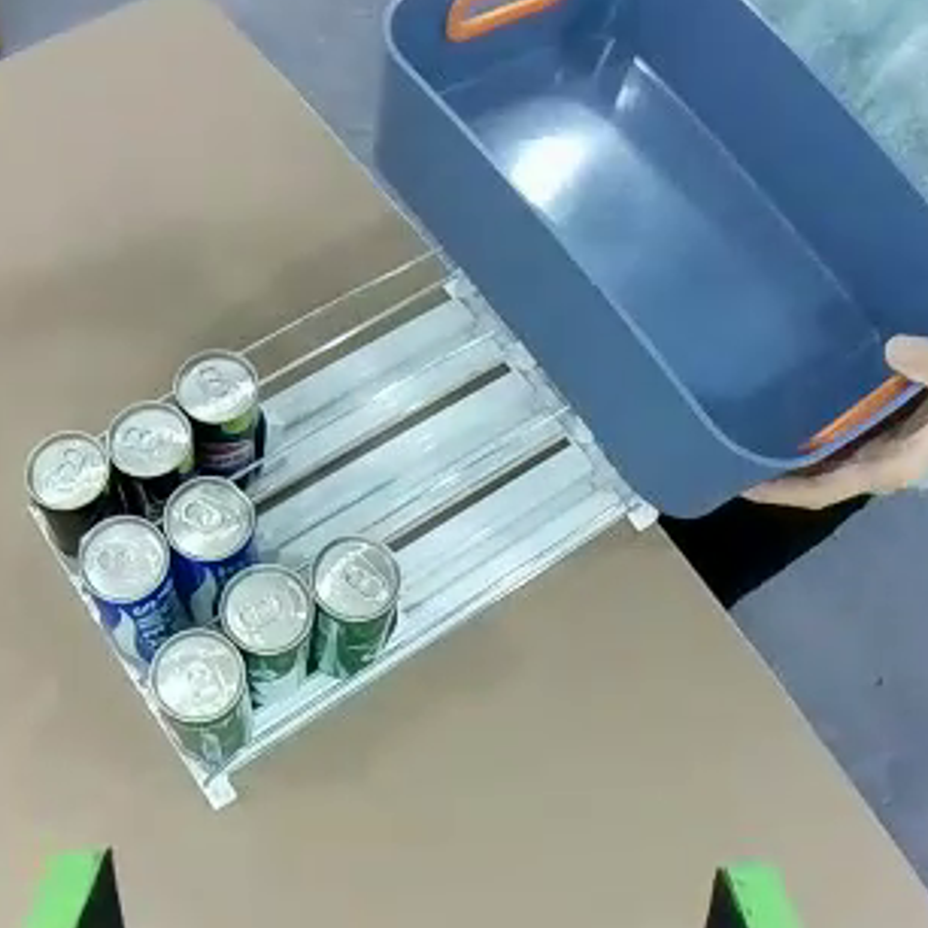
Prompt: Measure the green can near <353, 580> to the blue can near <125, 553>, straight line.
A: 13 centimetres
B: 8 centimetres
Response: A

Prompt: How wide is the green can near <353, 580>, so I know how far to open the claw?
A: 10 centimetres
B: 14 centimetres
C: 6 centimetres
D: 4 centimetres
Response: D

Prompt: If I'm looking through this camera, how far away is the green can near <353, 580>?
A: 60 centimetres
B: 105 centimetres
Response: A

